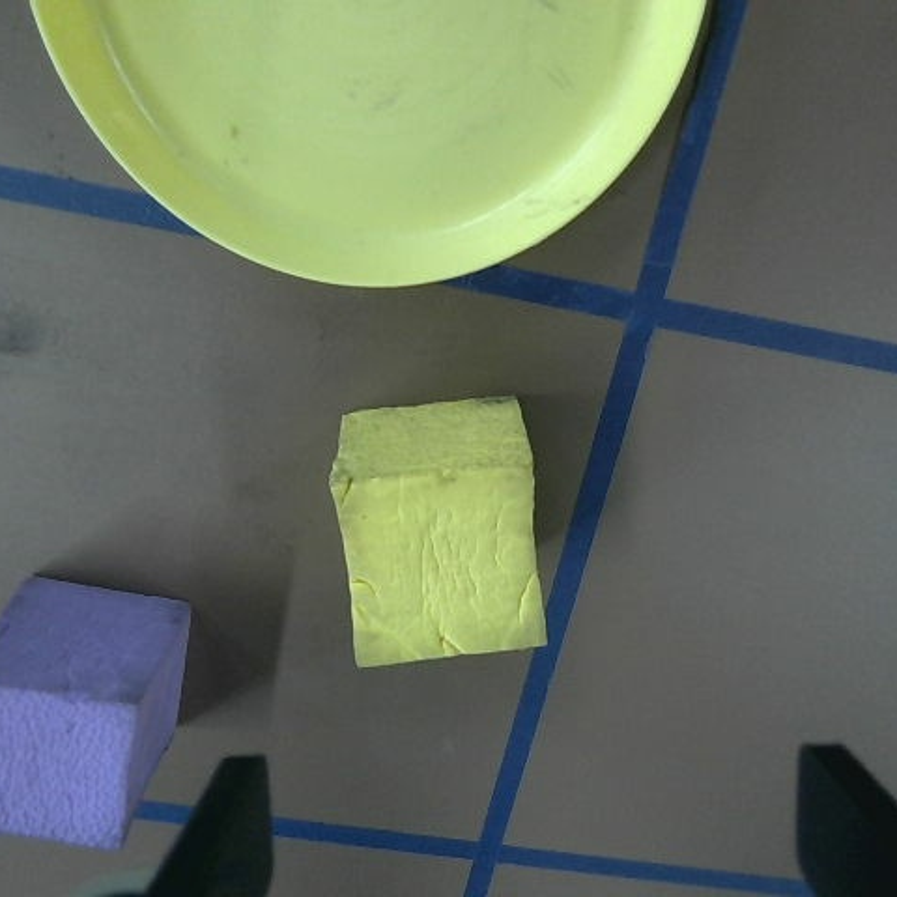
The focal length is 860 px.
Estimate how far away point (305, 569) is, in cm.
31.4
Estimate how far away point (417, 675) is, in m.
0.33
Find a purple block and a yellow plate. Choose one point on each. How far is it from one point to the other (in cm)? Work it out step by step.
Purple block: pixel (60, 701), depth ≈ 25.7 cm
Yellow plate: pixel (352, 141), depth ≈ 26.0 cm
Offset in the image plane ≈ 18.9 cm
Depth offset = 26.0 − 25.7 = 0.3 cm
Distance = √(offset in the image plane² + depth offset²) = √(18.9² + 0.3²) = 18.9 cm
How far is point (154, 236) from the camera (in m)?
0.27
